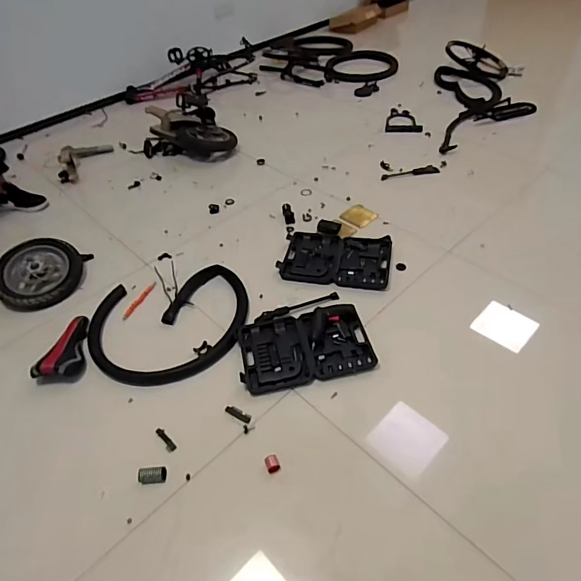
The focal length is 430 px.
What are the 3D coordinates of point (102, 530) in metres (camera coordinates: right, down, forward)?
(-0.427, 0.546, 0.986)

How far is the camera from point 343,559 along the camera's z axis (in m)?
0.899

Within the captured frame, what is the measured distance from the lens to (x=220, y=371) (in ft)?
4.098

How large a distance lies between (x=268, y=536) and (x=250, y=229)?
3.611 feet

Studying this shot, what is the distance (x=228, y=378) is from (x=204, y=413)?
4.64 inches

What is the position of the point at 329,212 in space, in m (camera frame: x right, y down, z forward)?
(0.159, -0.313, 1.748)

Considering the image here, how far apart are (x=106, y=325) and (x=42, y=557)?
0.653 m

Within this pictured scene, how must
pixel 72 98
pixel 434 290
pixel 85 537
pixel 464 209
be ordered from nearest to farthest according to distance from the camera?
pixel 85 537 < pixel 434 290 < pixel 464 209 < pixel 72 98

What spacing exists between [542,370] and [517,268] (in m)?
0.432

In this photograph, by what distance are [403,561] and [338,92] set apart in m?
2.391

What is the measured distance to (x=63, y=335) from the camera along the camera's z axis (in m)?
1.329

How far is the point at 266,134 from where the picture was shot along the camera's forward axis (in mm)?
2217

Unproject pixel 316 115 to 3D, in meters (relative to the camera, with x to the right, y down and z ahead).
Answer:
(0.138, -0.944, 2.340)

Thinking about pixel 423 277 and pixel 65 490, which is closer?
pixel 65 490

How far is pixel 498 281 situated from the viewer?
4.643 feet

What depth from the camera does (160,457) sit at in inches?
42.97

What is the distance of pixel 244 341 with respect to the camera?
4.304ft

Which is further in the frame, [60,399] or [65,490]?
[60,399]

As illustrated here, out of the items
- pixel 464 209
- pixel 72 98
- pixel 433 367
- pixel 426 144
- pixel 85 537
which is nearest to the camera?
pixel 85 537

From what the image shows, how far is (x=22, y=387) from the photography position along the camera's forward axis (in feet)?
4.093

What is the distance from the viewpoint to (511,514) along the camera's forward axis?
0.998 meters

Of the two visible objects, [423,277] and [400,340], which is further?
[423,277]

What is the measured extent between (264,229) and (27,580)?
124.9 centimetres
